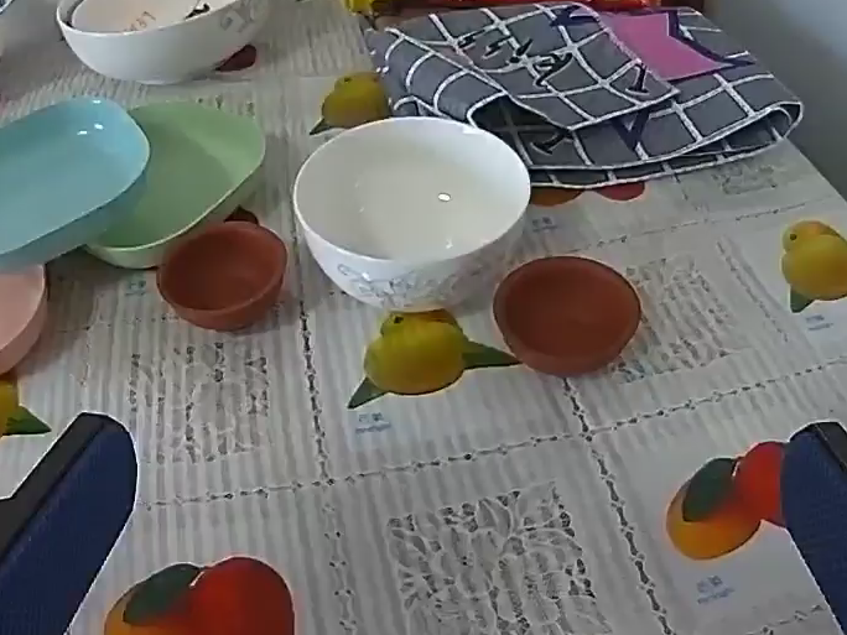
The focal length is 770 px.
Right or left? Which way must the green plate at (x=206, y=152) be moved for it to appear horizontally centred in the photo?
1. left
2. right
2. right
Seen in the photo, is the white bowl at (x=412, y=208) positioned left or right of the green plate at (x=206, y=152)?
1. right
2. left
1. right
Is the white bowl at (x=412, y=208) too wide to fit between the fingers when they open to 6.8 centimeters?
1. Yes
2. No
1. Yes
